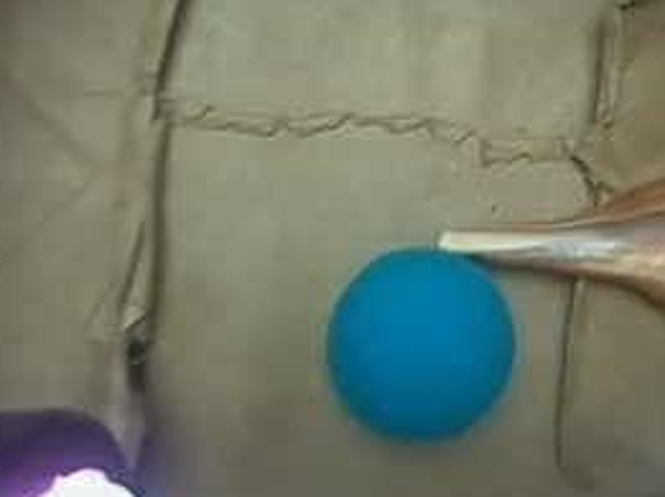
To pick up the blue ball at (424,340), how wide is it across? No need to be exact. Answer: 4 cm.
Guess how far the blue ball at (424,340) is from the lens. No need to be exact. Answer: 17 cm.
